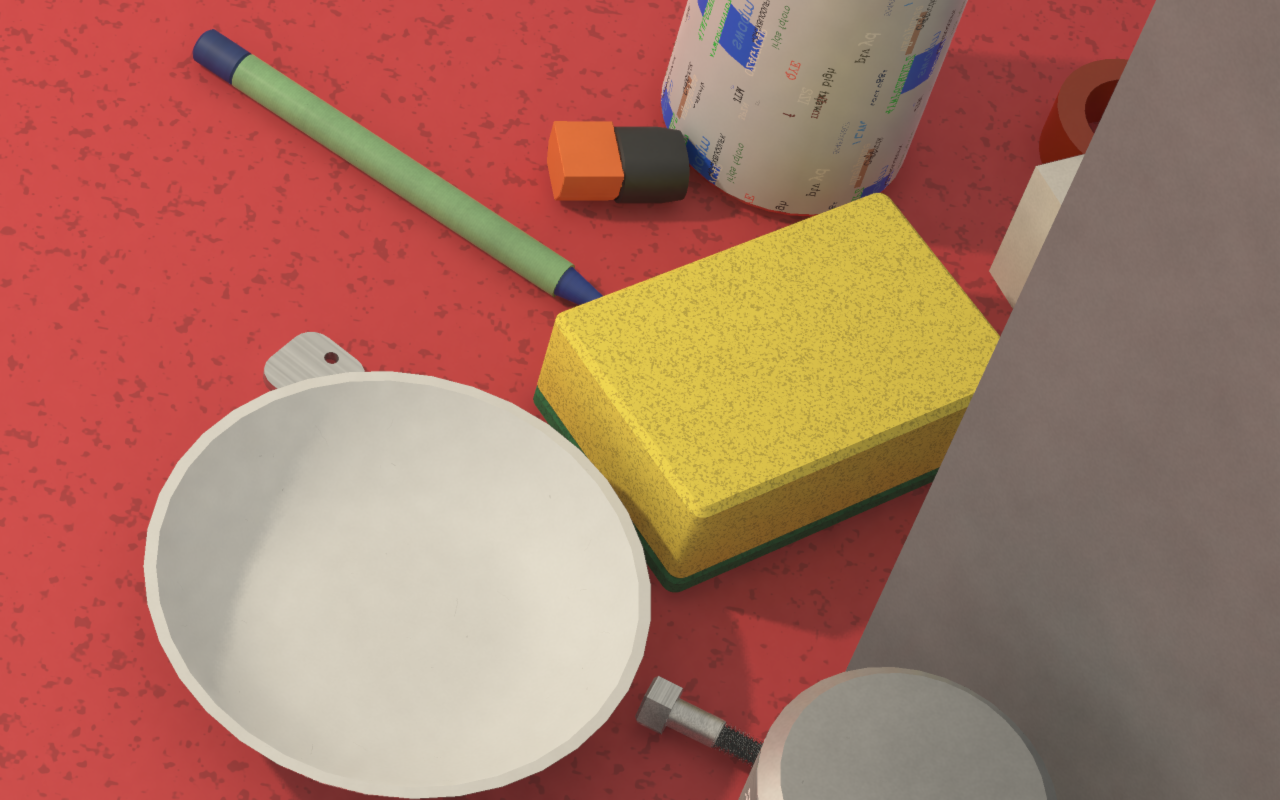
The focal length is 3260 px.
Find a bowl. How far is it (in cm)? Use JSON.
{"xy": [397, 584], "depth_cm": 83.0}
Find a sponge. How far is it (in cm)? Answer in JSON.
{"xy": [769, 386], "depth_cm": 85.0}
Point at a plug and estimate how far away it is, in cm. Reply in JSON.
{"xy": [617, 162], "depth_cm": 91.6}
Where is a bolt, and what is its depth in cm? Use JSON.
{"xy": [692, 721], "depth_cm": 81.7}
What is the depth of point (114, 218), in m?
0.889
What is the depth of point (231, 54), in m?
0.919
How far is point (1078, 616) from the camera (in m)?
0.706
